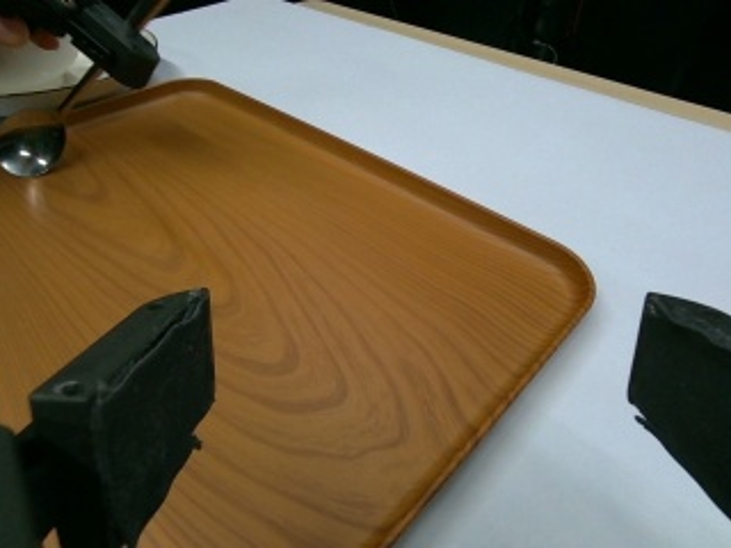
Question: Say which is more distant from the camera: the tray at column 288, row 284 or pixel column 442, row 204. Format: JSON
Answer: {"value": "pixel column 442, row 204"}

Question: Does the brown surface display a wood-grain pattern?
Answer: Yes, it does.

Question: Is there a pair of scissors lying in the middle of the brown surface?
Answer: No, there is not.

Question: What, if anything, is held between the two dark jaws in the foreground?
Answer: Nothing; they are empty.

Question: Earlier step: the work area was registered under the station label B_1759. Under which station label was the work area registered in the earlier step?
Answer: The work area was registered under the station label B_1759.

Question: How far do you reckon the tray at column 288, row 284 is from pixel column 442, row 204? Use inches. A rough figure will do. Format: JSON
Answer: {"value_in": 4}

